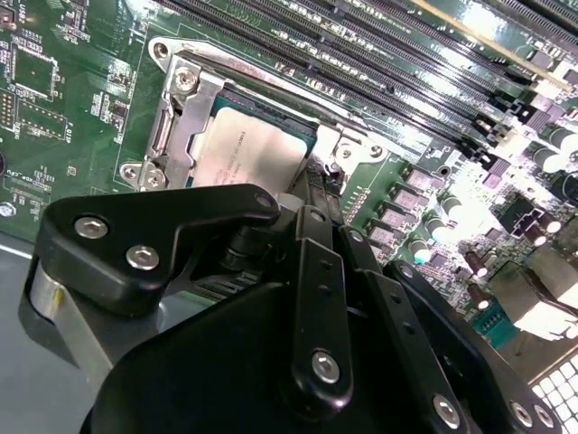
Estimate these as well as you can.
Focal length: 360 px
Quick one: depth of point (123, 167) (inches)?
Estimated at 6.3 inches.
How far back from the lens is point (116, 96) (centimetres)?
Depth: 14.5 centimetres.
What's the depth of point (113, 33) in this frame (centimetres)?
That's 13.3 centimetres.
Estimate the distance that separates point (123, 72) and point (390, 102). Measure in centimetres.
Just about 10.6 centimetres.
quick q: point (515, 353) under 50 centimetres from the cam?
Yes
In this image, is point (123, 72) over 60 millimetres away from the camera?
Yes
